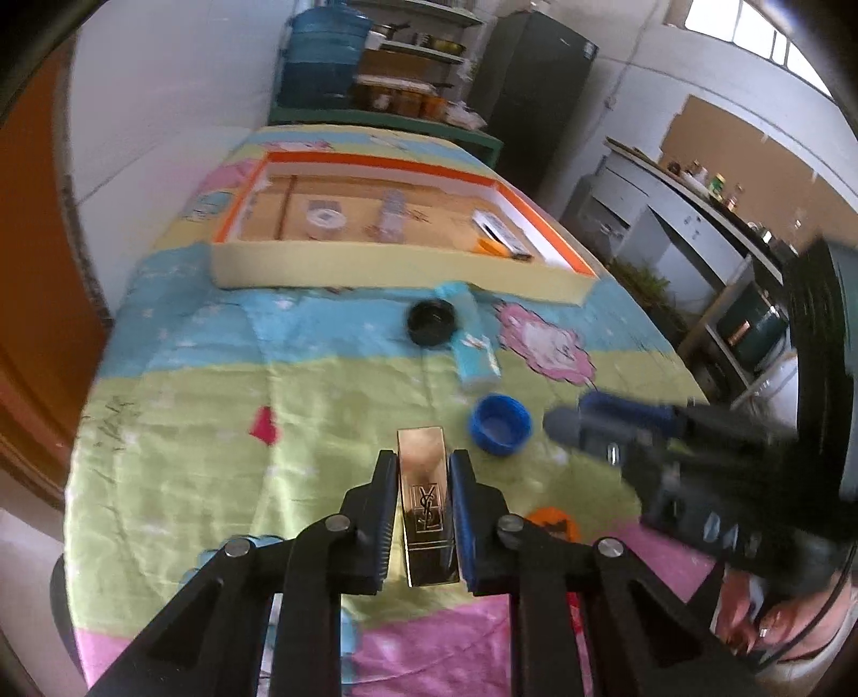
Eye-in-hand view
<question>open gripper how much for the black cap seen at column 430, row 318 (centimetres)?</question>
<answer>2.8 cm or so.</answer>
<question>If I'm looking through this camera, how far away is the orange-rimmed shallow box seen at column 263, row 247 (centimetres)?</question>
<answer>Looks like 16.2 cm.</answer>
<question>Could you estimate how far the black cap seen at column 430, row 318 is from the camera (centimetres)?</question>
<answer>It's roughly 18.9 cm from the lens.</answer>
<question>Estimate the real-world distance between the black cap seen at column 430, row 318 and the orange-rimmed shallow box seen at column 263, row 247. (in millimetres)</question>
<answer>Roughly 106 mm.</answer>
